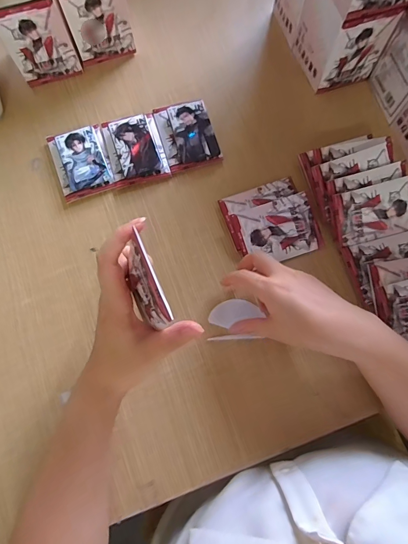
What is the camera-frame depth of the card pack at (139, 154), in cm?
45.4
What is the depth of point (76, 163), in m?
0.440
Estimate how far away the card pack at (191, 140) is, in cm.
46.1
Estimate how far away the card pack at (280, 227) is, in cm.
41.5
